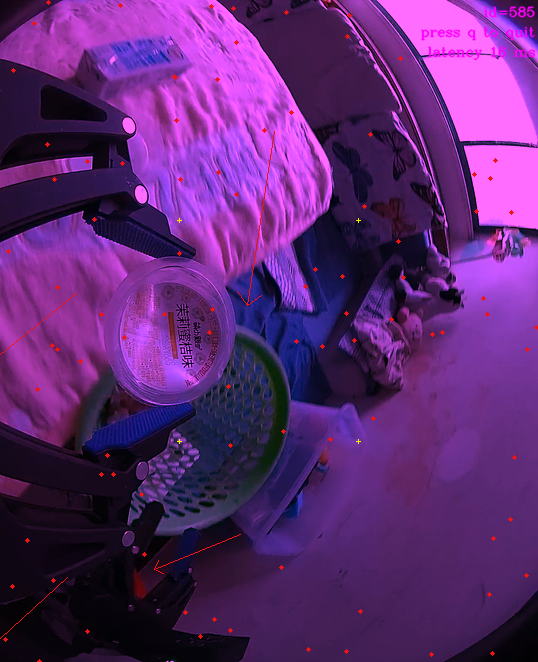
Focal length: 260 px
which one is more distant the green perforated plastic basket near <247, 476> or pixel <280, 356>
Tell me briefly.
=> pixel <280, 356>
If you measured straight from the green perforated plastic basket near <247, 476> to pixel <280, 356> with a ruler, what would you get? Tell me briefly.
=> They're about 18.5 inches apart.
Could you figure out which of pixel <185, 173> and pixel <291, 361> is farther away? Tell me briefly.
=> Pixel <291, 361> is farther.
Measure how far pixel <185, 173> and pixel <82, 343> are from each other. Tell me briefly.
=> About 7.3 inches, straight-line.
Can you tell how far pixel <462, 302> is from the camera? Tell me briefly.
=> About 34.6 inches from the camera.
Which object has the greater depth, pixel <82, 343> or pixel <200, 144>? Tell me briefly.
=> Pixel <200, 144> is further.
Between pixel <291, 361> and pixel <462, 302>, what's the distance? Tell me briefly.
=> That's roughly 33.8 inches.
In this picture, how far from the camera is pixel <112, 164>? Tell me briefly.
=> I'd say 2.4 inches.
